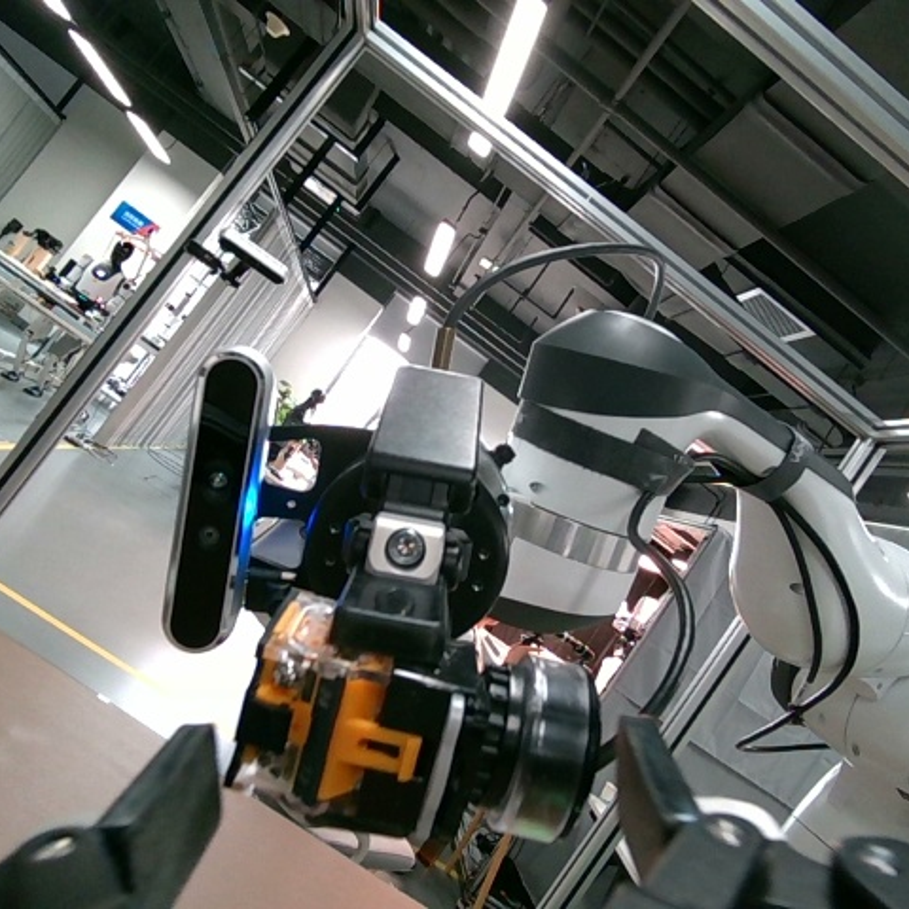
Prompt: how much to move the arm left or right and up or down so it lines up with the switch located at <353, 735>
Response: Slide 12 millimetres left and 11 millimetres up.

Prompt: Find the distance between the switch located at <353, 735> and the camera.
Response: 143 millimetres.

